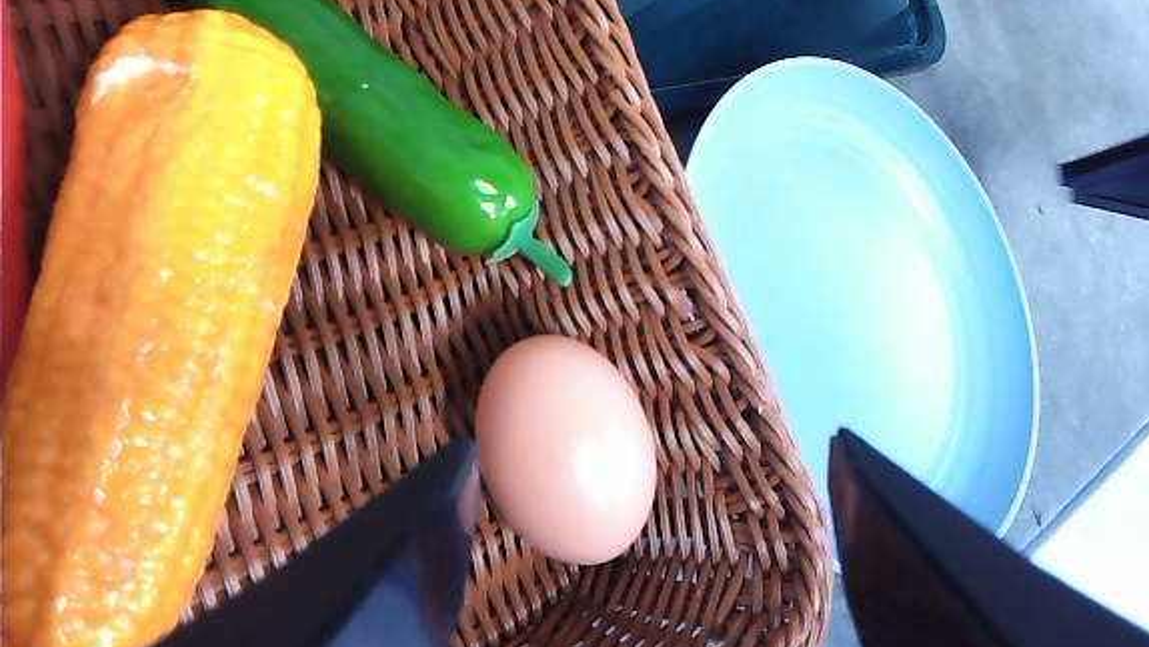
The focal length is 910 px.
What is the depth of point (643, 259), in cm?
25.0
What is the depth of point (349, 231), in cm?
24.1
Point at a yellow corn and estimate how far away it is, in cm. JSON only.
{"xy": [151, 339], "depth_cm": 16.8}
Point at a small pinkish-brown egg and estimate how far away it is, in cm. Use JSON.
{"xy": [567, 447], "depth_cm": 22.0}
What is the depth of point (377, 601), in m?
0.087
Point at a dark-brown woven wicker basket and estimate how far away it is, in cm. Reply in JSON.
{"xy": [679, 317], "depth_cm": 24.8}
